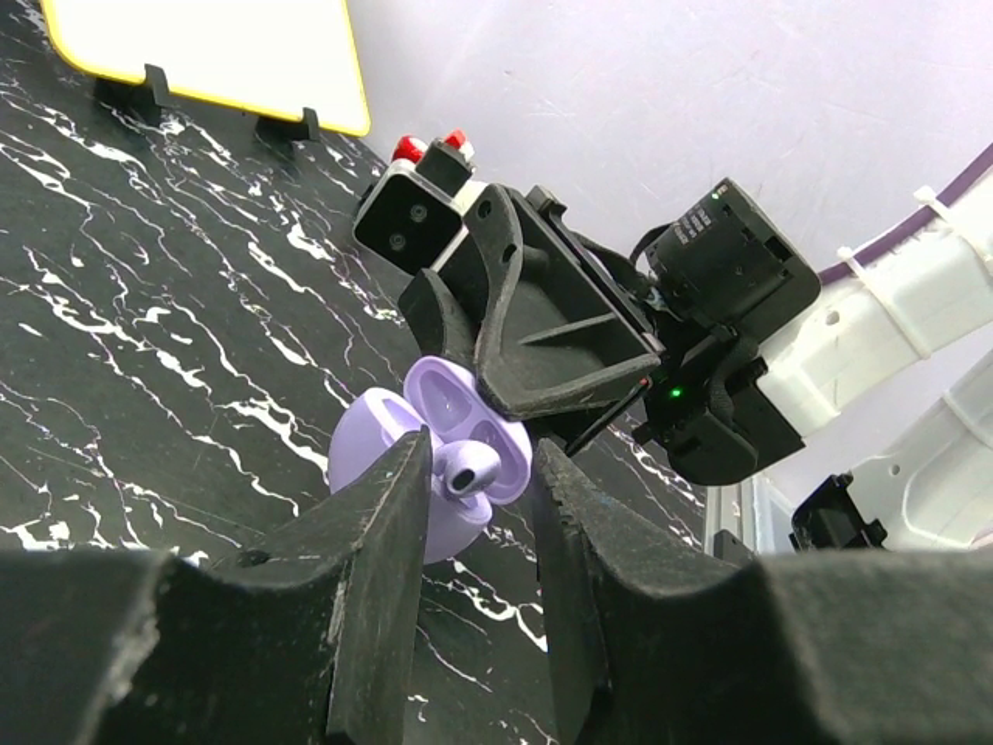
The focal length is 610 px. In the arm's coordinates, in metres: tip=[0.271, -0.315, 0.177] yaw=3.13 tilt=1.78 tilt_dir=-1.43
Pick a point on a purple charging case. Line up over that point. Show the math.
Purple charging case: pixel (439, 399)
Spot straight below the gripper: (475, 456)
Offset right in the picture ~ -0.009 m
Offset up in the picture ~ 0.021 m
Picture right, in the arm's axes = (cos(yaw), sin(yaw)) = (cos(3.13), sin(3.13)) = (-1.000, 0.012)
Picture up, in the arm's axes = (-sin(yaw), cos(yaw)) = (-0.012, -1.000)
Move = offset right * picture right + offset up * picture up = -0.009 * (-1.000, 0.012) + 0.021 * (-0.012, -1.000) = (0.009, -0.021) m
Target = tip + move = (0.271, -0.315) + (0.009, -0.021) = (0.280, -0.336) m
Distance to move = sqrt(0.009**2 + (-0.021)**2) = 0.023 m
Lined up to begin with (within 0.02 m)? 0.023 >= 0.02, so no
